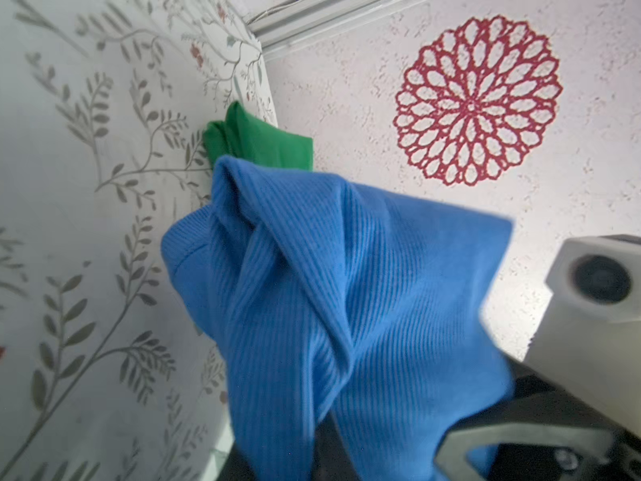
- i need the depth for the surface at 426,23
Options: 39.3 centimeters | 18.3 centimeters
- 39.3 centimeters
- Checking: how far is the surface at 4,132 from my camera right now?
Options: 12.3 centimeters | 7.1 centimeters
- 7.1 centimeters
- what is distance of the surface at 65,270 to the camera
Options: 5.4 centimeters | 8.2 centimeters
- 8.2 centimeters
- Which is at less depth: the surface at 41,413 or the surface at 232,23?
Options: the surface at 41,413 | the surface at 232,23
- the surface at 41,413
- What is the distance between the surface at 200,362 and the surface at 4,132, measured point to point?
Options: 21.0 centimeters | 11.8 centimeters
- 11.8 centimeters
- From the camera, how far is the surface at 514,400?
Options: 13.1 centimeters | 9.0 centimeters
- 13.1 centimeters
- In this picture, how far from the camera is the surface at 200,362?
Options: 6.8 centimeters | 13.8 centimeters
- 13.8 centimeters
